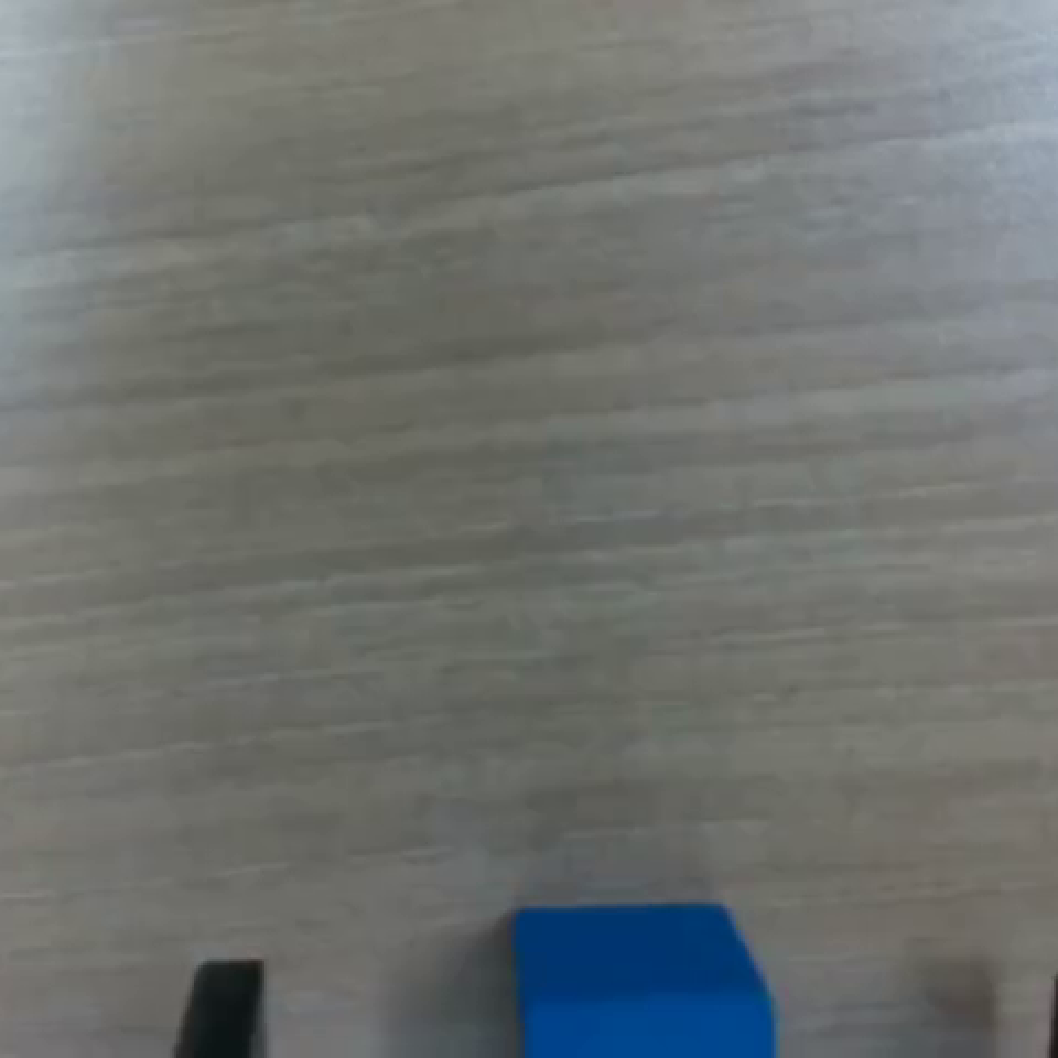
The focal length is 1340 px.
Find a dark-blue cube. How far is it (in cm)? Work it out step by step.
Location: (657, 979)
Endpoints: (519, 980), (761, 980)
Size in pixels = 761 - 519 = 242 px
Physical size: about 2.5 cm
Depth = focal length * physical size / size in pixels = 1340 * 2.5 / 242 = 13.8 cm
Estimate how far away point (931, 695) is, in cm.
15.8
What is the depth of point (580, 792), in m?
0.162
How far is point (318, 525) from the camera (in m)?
0.161
